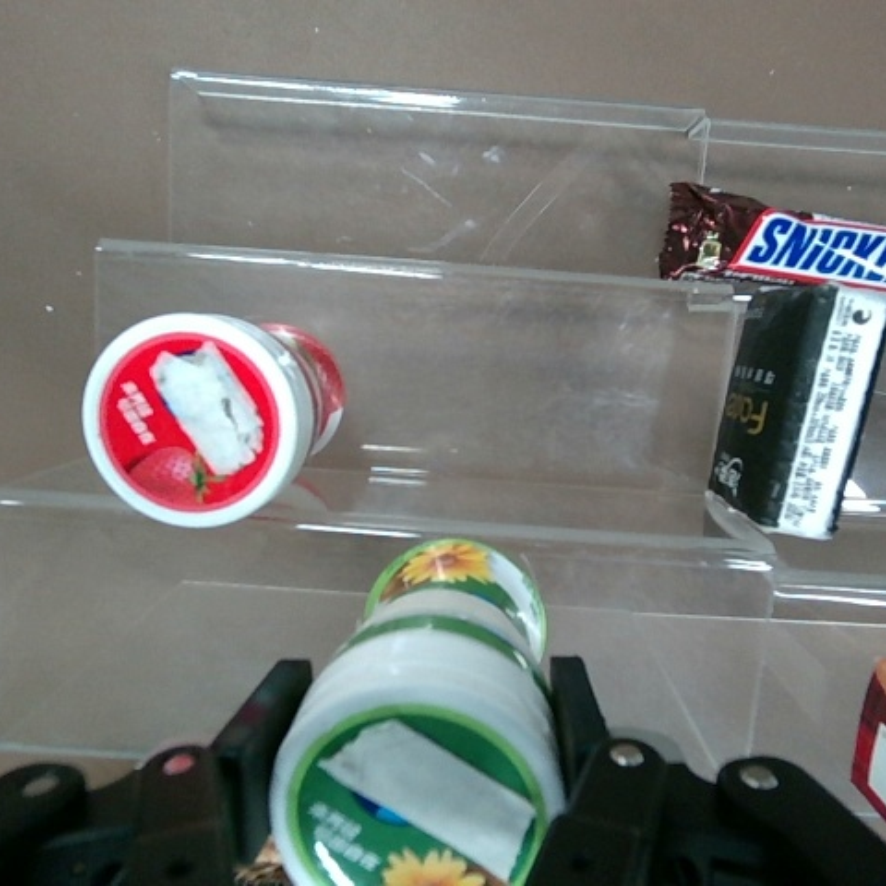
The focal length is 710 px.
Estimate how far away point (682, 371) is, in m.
0.34
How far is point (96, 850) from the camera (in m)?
0.10
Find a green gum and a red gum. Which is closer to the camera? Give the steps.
Green gum: pixel (431, 739), depth ~ 12.2 cm
Red gum: pixel (209, 416), depth ~ 17.7 cm
Comparison: 12.2 < 17.7
Closer to the camera: green gum
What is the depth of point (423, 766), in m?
0.12
